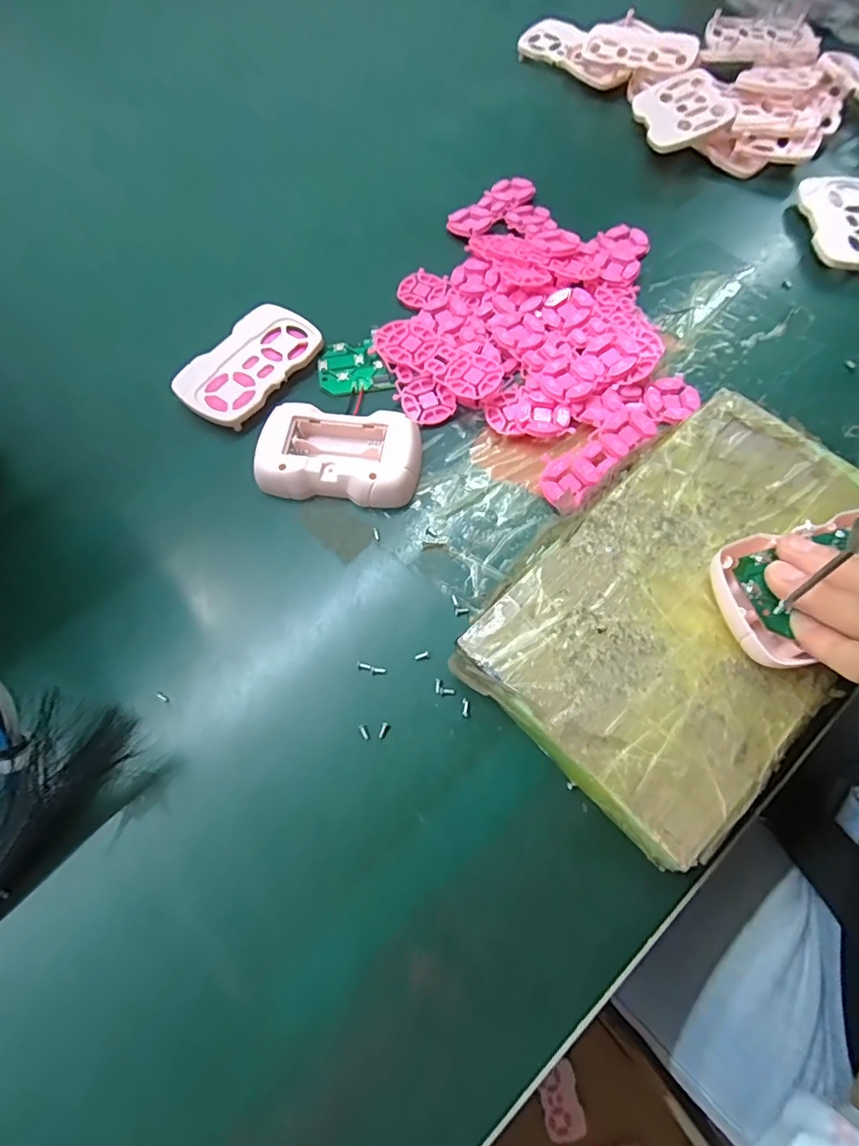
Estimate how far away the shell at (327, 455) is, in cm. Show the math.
Edge pixels: (255, 449), (421, 464)
Physical span ≈ 9.1 cm
Span in pixels = √((421 - 255)² + (464 - 449)²) = 167 px
Focal length ≈ 510 px
Distance from the camera = focal length × physical span / span in pixels = 510 × 9.1 / 167 = 27.8 cm
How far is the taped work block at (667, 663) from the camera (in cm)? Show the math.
Edge pixels: (858, 469), (566, 778)
Physical span ≈ 19.7 cm
Span in pixels = √((858 - 566)² + (778 - 469)²) = 425 px
Distance from the camera = focal length × physical span / span in pixels = 510 × 19.7 / 425 = 23.6 cm
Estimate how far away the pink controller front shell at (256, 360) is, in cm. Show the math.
Edge pixels: (196, 414), (298, 314)
Physical span ≈ 8.7 cm
Span in pixels = √((298 - 196)² + (414 - 314)²) = 143 px
Distance from the camera = focal length × physical span / span in pixels = 510 × 8.7 / 143 = 31.0 cm
